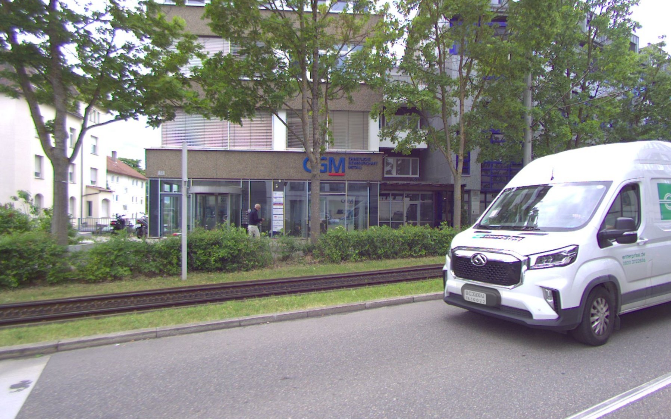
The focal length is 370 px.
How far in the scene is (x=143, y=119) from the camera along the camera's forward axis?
911 cm

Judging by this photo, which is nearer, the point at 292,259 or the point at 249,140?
the point at 292,259

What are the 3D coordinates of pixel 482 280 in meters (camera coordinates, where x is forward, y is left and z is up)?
(5.13, -2.05, -0.95)

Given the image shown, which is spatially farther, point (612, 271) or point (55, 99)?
point (55, 99)

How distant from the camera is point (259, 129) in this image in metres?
18.0

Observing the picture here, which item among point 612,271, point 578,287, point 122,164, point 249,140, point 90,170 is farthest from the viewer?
point 122,164

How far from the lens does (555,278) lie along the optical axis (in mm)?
4495

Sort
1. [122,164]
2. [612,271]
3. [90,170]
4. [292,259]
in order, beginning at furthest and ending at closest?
[122,164] > [90,170] > [292,259] > [612,271]

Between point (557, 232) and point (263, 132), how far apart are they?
598 inches

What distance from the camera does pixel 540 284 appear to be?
456 cm

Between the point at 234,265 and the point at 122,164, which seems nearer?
the point at 234,265

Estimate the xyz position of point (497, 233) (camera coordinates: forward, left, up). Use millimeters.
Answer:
(5344, -2354, -345)

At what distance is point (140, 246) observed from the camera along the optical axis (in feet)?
29.4

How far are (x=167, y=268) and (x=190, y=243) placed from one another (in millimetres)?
761

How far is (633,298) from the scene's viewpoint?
16.3 feet

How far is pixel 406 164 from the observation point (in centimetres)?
3354

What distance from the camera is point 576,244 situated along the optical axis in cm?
463

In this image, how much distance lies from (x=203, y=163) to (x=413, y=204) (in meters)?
14.8

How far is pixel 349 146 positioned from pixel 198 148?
7274 mm

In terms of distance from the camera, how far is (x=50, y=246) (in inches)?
303

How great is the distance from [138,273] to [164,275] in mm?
641

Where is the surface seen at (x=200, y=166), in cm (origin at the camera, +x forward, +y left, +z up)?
(1768, 648, 198)

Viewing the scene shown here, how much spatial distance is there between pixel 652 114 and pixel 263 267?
2878 cm
